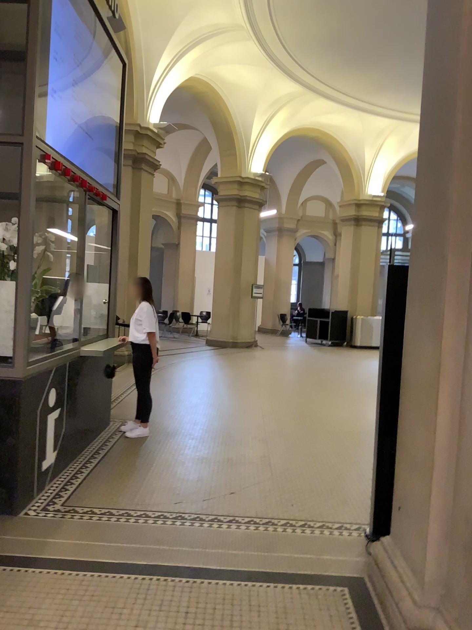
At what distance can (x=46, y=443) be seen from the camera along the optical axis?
3.96 metres

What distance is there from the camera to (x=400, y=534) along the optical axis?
2.67 m

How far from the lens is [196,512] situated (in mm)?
3682

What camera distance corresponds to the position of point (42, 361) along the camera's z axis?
3.79 metres

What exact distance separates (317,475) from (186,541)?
1623mm

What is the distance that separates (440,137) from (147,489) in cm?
316

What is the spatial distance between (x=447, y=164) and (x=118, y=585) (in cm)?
263

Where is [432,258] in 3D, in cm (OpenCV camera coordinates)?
(88, -25, 237)

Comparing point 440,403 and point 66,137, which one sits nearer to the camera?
point 440,403

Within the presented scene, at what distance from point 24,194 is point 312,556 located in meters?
2.92

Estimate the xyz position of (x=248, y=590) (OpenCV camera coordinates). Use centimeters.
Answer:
(6, 146, 275)

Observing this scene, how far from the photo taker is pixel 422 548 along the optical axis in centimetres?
245

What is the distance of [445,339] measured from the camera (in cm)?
231

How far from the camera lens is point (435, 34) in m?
2.62

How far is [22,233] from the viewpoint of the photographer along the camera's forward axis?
3.47m

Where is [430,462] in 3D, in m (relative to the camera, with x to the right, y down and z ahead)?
(0.88, 0.68, 2.37)

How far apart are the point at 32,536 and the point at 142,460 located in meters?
1.51

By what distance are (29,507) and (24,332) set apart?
3.92 ft

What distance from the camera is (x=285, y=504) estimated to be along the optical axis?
3.90m
